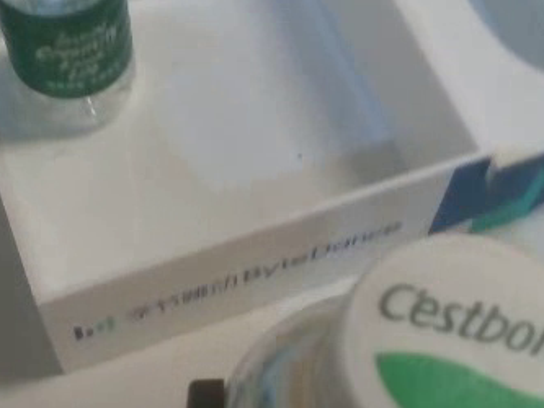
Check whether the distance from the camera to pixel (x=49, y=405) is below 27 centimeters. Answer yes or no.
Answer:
no
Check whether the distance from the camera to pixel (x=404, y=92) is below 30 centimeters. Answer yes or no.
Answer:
no
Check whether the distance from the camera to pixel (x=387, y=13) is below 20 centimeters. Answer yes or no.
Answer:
no
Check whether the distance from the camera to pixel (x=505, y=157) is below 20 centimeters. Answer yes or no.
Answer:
no
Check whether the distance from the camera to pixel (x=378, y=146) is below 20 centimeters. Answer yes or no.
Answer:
no
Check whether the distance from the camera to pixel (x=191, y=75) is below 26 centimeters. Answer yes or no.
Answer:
no
